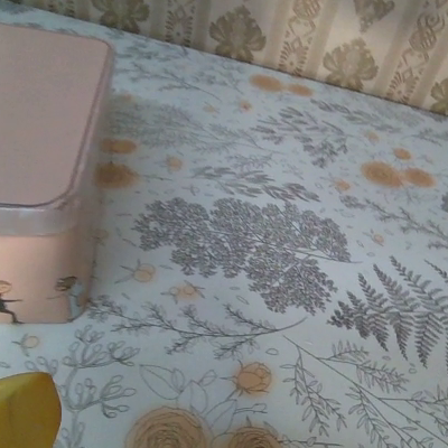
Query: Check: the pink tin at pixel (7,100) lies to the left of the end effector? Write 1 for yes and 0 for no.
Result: 1
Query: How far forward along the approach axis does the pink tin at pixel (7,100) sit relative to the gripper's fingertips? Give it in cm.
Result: About 16.3 centimetres, forward only.
